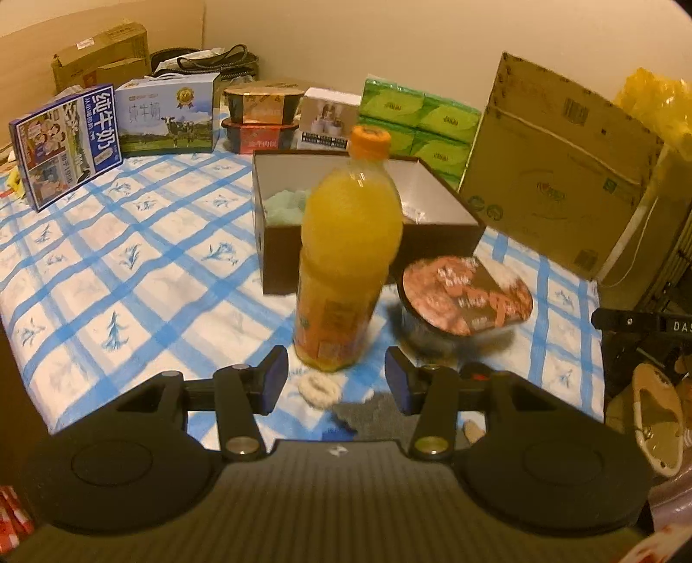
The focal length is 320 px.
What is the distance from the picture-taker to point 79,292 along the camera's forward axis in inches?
14.87

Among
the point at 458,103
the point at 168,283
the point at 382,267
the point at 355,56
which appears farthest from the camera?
the point at 355,56

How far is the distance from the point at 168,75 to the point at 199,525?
97.0cm

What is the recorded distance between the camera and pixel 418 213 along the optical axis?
2.046 ft

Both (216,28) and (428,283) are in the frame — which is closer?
(428,283)

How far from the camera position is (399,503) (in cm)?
4.4

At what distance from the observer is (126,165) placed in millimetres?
674

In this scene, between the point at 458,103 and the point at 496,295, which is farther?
the point at 458,103

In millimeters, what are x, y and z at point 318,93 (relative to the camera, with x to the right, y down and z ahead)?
(-44, -426, 677)

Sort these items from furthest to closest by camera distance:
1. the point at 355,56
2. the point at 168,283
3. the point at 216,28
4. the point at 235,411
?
the point at 216,28, the point at 355,56, the point at 168,283, the point at 235,411

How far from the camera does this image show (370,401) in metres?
0.320

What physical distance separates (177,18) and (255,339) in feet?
5.791

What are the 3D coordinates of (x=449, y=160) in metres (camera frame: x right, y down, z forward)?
(0.253, -0.259, 0.670)

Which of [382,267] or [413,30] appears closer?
[382,267]

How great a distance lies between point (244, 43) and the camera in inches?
50.45

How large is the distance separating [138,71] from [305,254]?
120.4cm

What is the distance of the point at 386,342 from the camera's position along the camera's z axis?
42.4cm

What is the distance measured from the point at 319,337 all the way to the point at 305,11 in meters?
1.426

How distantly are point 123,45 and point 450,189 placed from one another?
4.501ft

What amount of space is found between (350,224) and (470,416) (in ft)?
0.938

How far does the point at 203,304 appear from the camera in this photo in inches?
16.32

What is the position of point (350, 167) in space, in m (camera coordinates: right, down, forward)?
(0.010, -0.082, 0.241)

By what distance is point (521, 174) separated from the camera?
59.4 centimetres
